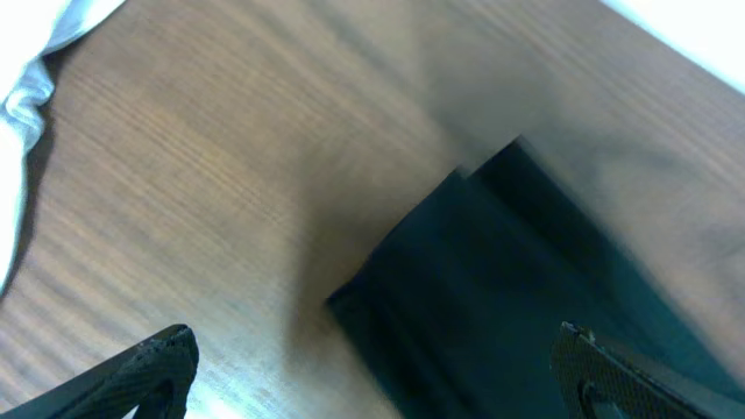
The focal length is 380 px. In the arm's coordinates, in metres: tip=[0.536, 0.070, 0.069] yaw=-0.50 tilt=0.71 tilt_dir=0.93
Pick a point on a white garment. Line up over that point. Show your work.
White garment: pixel (42, 23)
Going straight down, the gripper lands at: (351, 326)
Gap right in the picture: about -0.143 m
Gap up in the picture: about 0.130 m
Picture right, in the arm's axes = (cos(yaw), sin(yaw)) = (cos(-0.50), sin(-0.50)) = (0.878, -0.479)
Picture up, in the arm's axes = (-sin(yaw), cos(yaw)) = (0.479, 0.878)
Move = gap right * picture right + gap up * picture up = -0.143 * (0.878, -0.479) + 0.130 * (0.479, 0.878) = (-0.063, 0.183) m
Target = tip + move = (0.536, 0.070) + (-0.063, 0.183) = (0.473, 0.253) m
Distance to move = sqrt((-0.063)^2 + 0.183^2) = 0.194 m
Lined up to begin with (within 0.02 m)? 0.194 >= 0.02, so no
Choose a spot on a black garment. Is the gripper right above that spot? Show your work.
Black garment: pixel (495, 265)
Going straight down, the gripper lands at: (351, 326)
Gap right in the picture: about 0.068 m
Gap up in the picture: about 0.029 m
Picture right, in the arm's axes = (cos(yaw), sin(yaw)) = (cos(-0.50), sin(-0.50)) = (0.878, -0.479)
Picture up, in the arm's axes = (-sin(yaw), cos(yaw)) = (0.479, 0.878)
Move = gap right * picture right + gap up * picture up = 0.068 * (0.878, -0.479) + 0.029 * (0.479, 0.878) = (0.074, -0.007) m
Target = tip + move = (0.536, 0.070) + (0.074, -0.007) = (0.610, 0.063) m
Distance to move = sqrt(0.074^2 + (-0.007)^2) = 0.074 m
Lined up (within 0.02 m)? 0.074 >= 0.02, so no
